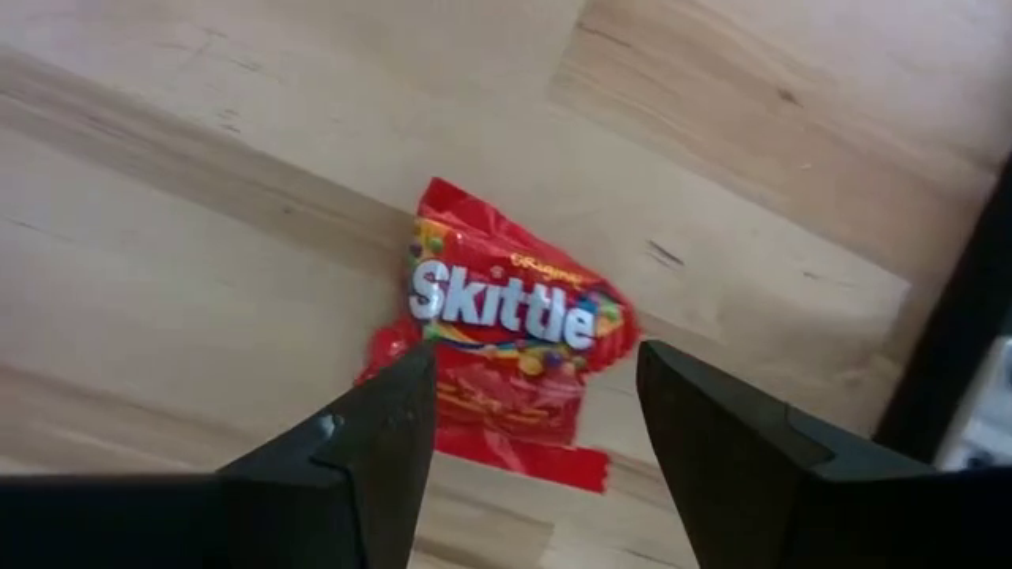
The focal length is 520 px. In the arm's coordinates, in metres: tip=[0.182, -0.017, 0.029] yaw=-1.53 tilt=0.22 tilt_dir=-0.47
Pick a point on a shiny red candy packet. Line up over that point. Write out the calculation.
Shiny red candy packet: at (528, 321)
Where the gripper would land: (536, 341)
Offset right in the image ~ -0.002 m
Offset up in the image ~ 0.005 m
Image right, in the arm's axes = (cos(yaw), sin(yaw)) = (cos(-1.53), sin(-1.53)) = (0.041, -0.999)
Image up, in the arm's axes = (-sin(yaw), cos(yaw)) = (0.999, 0.041)
Move = offset right * image right + offset up * image up = -0.002 * (0.041, -0.999) + 0.005 * (0.999, 0.041) = (0.005, 0.002) m
New position = tip + move = (0.182, -0.017) + (0.005, 0.002) = (0.187, -0.015) m
Length of the move = sqrt(0.005**2 + 0.002**2) = 0.005 m
Lined up before moving (within 0.02 m)? 0.005 < 0.02, so yes
